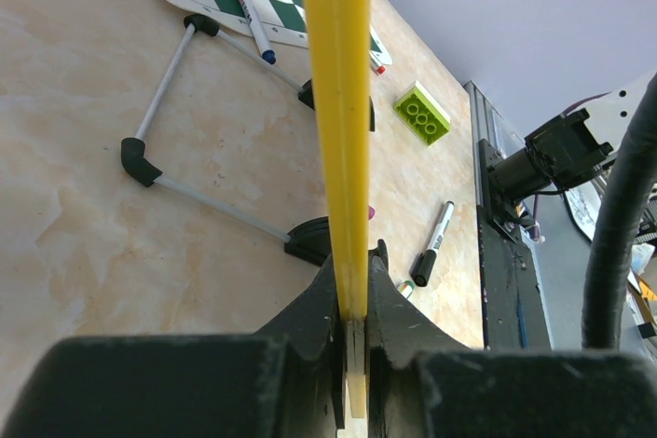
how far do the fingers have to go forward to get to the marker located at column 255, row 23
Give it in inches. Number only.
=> 9.9
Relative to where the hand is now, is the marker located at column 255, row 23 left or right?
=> left
